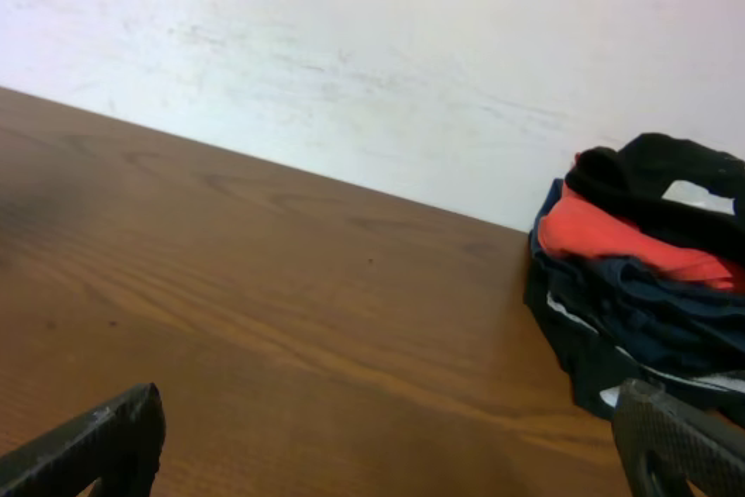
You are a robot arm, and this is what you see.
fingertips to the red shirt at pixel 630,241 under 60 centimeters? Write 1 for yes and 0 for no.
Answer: 1
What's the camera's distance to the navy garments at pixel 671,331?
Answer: 33.9 centimeters
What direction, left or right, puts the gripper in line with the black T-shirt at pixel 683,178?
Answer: right
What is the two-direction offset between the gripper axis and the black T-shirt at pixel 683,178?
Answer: 25.5 centimeters right / 3.3 centimeters down
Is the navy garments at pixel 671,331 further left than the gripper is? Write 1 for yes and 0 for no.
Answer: 0
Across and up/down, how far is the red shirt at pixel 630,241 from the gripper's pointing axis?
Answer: 20.0 centimeters right / 7.6 centimeters down
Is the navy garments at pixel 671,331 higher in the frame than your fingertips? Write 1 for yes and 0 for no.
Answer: 1
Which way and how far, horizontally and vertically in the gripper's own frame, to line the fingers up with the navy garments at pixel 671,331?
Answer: 21.3 centimeters right / 12.4 centimeters down
